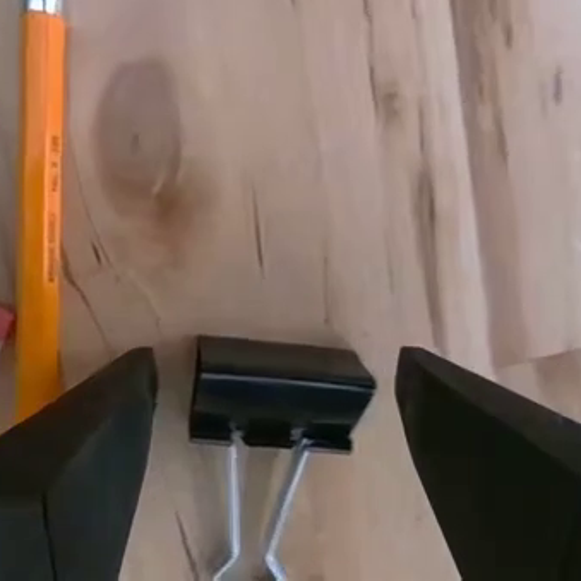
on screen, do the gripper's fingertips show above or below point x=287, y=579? In the frame, the gripper's fingertips are above point x=287, y=579.
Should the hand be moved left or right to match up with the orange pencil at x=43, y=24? The answer is left.
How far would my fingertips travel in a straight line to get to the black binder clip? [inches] Looks like 0.4 inches.
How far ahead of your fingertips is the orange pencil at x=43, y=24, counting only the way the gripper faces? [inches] That'd be 0.3 inches.
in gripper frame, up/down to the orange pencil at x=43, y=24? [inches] Move 2.4 inches up.
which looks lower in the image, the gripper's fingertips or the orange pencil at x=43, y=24 The gripper's fingertips are lower in the image.
